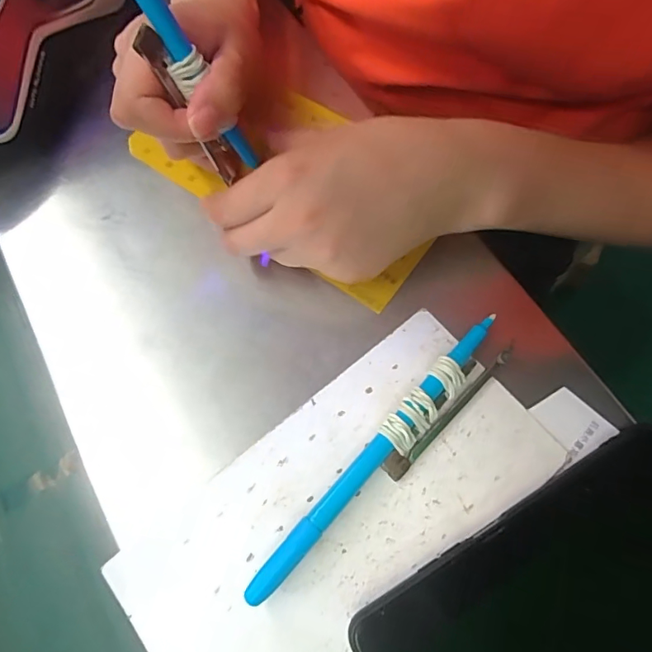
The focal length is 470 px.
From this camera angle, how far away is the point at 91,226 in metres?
0.28

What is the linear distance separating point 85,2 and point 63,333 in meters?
0.21

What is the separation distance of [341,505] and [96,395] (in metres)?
0.13

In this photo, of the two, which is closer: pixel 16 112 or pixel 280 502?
pixel 280 502

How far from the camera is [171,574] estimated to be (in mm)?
204

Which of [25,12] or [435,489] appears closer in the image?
[435,489]

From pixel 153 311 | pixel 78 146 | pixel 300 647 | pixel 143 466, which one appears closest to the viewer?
pixel 300 647

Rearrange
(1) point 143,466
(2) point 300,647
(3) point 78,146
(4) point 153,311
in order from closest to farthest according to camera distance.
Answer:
1. (2) point 300,647
2. (1) point 143,466
3. (4) point 153,311
4. (3) point 78,146

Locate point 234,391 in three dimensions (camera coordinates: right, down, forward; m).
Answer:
(-0.046, 0.033, 0.237)

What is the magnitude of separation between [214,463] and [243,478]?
0.051 ft

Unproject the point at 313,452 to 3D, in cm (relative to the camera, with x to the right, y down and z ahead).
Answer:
(-0.6, 6.0, 22.2)

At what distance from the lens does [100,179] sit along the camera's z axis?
0.28 m

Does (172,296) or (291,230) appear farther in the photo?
(172,296)

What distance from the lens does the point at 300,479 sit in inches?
8.57

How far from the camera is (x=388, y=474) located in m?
0.22

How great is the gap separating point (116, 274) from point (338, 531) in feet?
0.59

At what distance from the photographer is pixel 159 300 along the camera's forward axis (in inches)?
10.01

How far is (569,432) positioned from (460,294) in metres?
0.09

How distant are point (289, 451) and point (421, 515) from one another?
66 millimetres

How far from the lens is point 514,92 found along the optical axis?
11.19 inches

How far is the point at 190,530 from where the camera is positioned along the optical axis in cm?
21.1

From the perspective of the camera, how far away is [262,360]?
0.24m

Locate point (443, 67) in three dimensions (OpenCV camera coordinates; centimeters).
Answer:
(7.1, -15.7, 28.5)
